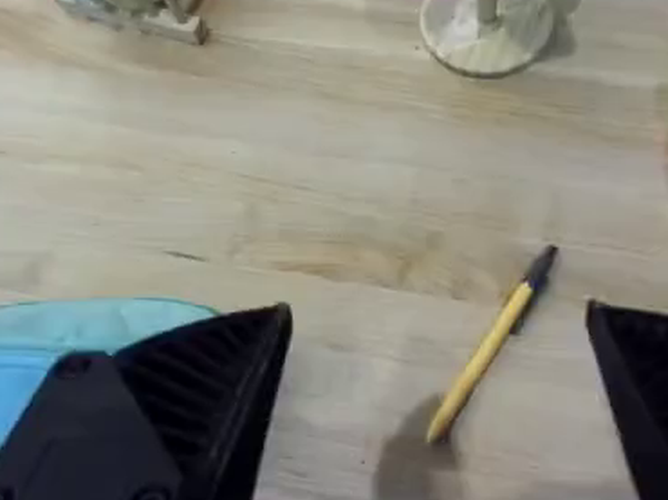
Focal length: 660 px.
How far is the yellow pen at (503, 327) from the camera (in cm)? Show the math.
Physical span ~ 14.7 cm
Opposite edges: (430, 443), (555, 247)
Span in pixels = sqrt((555 - 430)**2 + (443 - 247)**2) = 232 px
Distance = focal length * physical span / span in pixels = 660 * 14.7 / 232 = 41.8 cm
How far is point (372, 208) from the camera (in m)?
0.46
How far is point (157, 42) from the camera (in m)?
0.52
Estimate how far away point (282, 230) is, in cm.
45.3
